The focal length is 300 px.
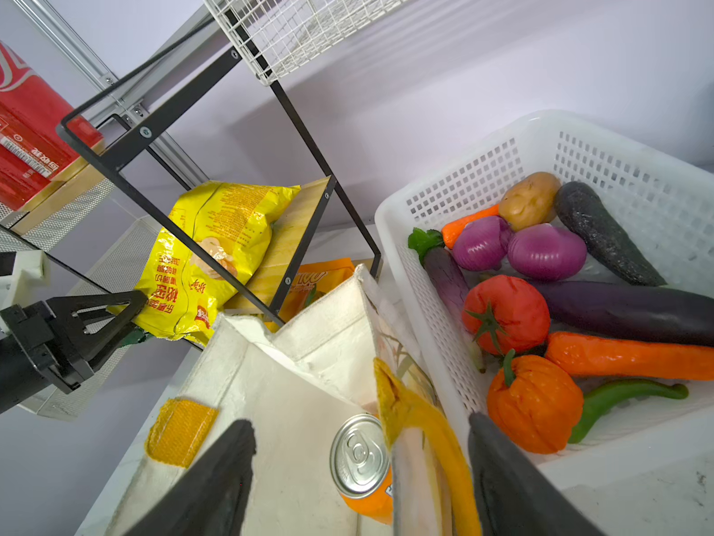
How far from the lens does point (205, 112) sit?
0.574m

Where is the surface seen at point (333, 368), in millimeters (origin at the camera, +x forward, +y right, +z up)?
(226, -18, -70)

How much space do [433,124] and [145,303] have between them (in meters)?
0.444

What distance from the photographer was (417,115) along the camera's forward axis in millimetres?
444

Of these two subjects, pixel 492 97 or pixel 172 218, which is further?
pixel 492 97

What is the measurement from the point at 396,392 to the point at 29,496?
2.353 ft

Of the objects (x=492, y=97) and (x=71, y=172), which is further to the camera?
(x=492, y=97)

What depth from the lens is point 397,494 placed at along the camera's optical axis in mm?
116

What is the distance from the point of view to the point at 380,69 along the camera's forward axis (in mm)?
412

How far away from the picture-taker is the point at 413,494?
12.1cm

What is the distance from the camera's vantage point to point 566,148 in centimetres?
36.5

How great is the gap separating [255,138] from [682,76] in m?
0.613

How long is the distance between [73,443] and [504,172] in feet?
2.727

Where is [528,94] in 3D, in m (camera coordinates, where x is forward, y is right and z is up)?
(0.376, 0.218, 0.207)

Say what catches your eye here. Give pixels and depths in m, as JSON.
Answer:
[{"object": "cream tote", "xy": [285, 408], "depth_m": 0.254}, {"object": "orange soda can", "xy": [359, 458], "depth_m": 0.234}]

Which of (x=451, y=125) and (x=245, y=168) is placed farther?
(x=245, y=168)

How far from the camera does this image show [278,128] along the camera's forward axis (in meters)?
0.547

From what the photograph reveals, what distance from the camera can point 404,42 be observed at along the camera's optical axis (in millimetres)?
378
